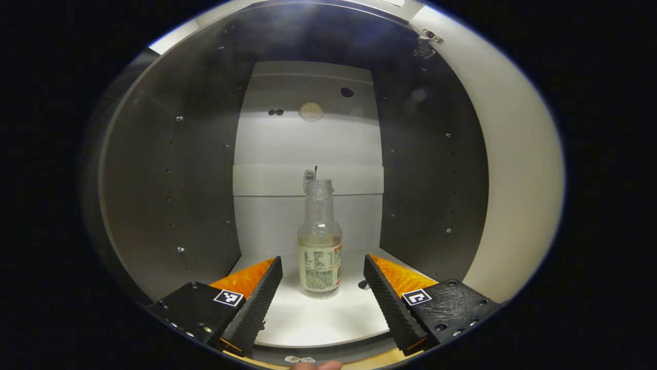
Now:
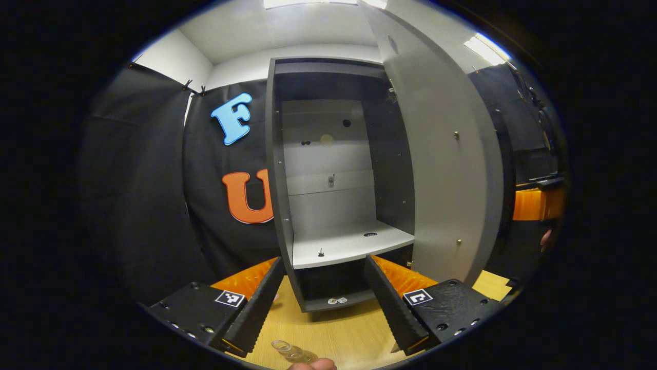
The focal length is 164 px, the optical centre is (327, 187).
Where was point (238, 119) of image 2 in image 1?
hidden
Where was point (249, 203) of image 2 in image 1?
hidden
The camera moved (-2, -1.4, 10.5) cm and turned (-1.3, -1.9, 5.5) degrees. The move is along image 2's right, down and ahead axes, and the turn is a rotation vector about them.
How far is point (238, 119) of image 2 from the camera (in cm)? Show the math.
In image 1: hidden, so can't triangulate
Depth: about 70.8 cm
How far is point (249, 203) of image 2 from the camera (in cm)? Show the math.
In image 1: hidden, so can't triangulate
Depth: about 72.5 cm
